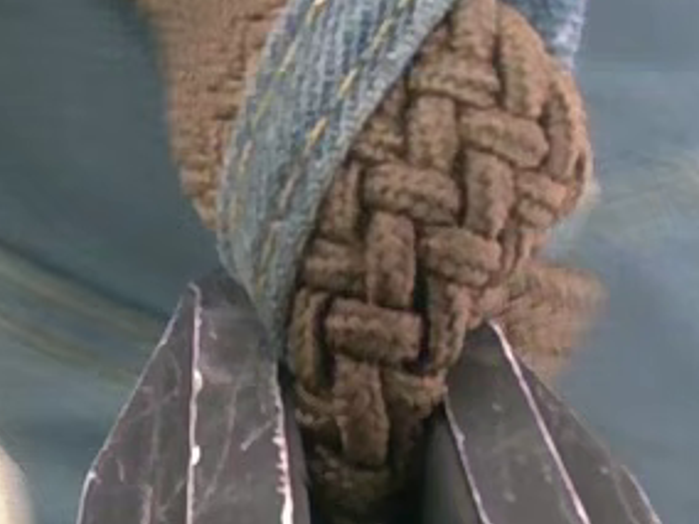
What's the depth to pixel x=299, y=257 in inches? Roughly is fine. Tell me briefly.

Roughly 3 in.

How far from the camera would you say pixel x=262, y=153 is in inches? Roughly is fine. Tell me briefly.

Estimated at 3 in.

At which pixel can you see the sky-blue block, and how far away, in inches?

No sky-blue block in view, so I can't say.

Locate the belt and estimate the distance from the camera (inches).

x=419, y=266, 3 in

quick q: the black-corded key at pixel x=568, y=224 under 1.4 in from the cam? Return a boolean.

I'd need a view that shows the black-corded key, and this one doesn't.

